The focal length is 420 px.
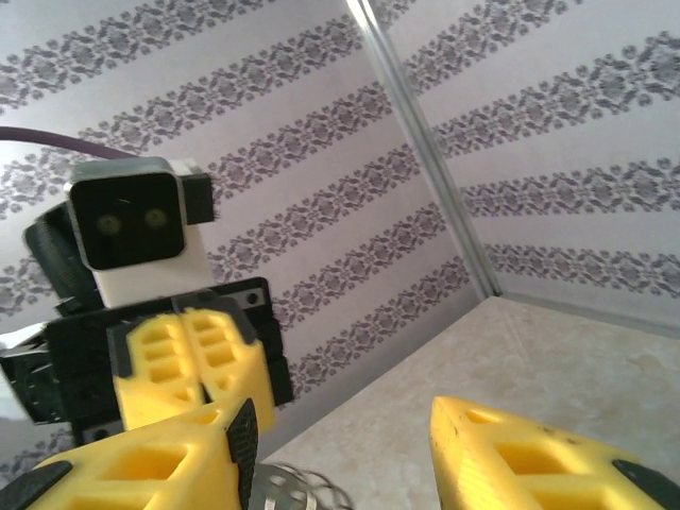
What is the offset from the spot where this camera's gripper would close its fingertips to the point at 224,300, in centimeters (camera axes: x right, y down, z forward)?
(-5.3, -1.7, 9.5)

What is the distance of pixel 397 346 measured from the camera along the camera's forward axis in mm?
882

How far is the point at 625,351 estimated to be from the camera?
57.2 centimetres

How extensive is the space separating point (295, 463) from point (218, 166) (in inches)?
20.96

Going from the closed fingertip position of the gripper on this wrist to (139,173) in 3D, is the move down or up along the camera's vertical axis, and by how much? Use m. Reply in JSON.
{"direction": "up", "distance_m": 0.070}

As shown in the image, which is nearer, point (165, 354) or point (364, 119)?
point (165, 354)

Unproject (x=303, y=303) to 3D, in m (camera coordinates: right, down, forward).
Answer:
(-0.072, 0.085, 0.816)

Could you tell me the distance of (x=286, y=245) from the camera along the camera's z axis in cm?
79.6

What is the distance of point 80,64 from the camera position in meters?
0.659

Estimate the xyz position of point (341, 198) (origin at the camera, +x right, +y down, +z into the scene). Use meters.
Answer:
(0.003, -0.121, 0.824)

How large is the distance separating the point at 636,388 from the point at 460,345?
307 mm

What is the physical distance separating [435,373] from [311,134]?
1.626 ft

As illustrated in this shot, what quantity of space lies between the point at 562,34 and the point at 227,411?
60.6cm

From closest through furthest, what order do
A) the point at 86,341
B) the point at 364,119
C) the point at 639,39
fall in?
the point at 86,341, the point at 639,39, the point at 364,119

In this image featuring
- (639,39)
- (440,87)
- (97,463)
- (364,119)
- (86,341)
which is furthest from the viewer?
(364,119)

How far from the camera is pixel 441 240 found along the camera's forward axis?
2.968 ft

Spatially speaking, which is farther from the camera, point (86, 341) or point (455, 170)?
point (455, 170)

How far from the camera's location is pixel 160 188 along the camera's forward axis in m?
0.176

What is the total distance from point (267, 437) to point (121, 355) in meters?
0.732

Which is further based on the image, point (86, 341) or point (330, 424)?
point (330, 424)

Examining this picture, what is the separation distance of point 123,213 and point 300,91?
0.673 metres

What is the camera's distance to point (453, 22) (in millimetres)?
648

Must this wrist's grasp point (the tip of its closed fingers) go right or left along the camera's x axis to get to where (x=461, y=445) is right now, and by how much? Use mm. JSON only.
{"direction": "right", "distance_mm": 20}

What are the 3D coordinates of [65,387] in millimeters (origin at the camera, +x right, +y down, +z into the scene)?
(-116, 54, 174)

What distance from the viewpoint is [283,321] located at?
0.806 meters

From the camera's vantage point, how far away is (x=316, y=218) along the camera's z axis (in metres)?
0.811

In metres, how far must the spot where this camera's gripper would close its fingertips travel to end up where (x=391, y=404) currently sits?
0.673
